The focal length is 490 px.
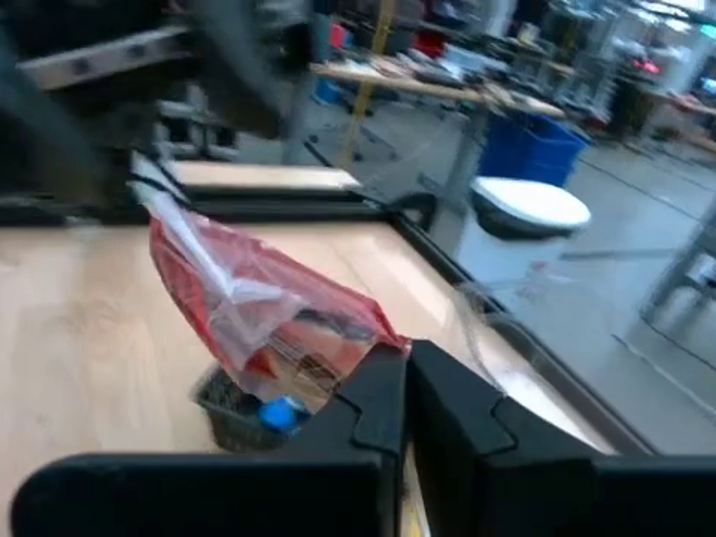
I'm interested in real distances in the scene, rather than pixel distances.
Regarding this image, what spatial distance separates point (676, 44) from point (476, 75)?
286.6cm

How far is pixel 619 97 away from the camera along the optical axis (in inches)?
181.61

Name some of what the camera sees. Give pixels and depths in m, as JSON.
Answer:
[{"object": "packet", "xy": [254, 305], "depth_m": 0.108}]

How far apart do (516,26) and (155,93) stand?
512.7cm

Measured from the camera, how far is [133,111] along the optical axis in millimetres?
196

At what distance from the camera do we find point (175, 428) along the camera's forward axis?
12.91 inches

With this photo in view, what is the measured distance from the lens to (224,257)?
115 mm

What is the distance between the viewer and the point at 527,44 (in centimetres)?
457.7

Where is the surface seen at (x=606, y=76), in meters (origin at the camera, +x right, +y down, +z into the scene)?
(2.350, -1.815, 4.578)

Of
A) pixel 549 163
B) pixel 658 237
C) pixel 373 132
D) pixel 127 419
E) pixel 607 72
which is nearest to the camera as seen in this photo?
pixel 127 419

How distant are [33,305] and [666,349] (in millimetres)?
2522

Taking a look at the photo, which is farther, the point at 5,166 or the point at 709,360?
the point at 709,360

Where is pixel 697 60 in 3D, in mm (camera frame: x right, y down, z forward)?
(3018, -1851, 4300)

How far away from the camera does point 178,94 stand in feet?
0.668

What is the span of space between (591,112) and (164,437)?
5.283 meters

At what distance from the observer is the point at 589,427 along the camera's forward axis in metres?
0.432

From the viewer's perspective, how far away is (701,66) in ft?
14.131

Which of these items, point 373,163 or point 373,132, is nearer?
point 373,163
